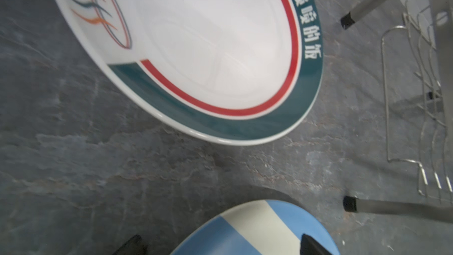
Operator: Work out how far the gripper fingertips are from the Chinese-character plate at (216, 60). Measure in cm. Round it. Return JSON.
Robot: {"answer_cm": 12}
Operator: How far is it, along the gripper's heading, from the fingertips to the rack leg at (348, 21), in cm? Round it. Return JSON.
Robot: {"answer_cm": 21}
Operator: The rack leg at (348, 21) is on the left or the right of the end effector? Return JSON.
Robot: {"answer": "right"}
